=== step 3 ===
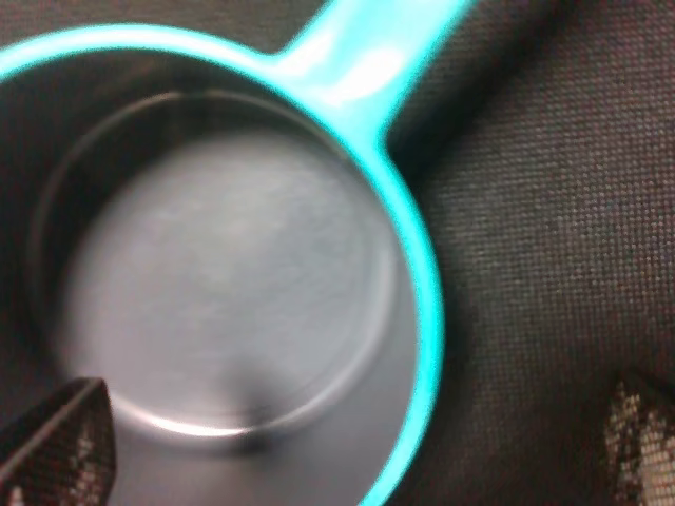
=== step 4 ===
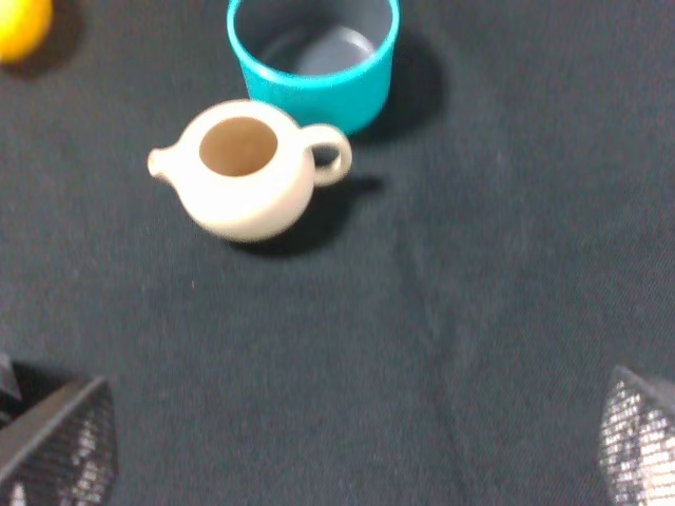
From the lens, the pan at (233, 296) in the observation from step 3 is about eighteen centimetres away.
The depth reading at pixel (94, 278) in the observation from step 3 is eighteen centimetres.
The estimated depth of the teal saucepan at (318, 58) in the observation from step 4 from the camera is forty-nine centimetres.
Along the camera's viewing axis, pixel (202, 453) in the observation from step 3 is eighteen centimetres out.
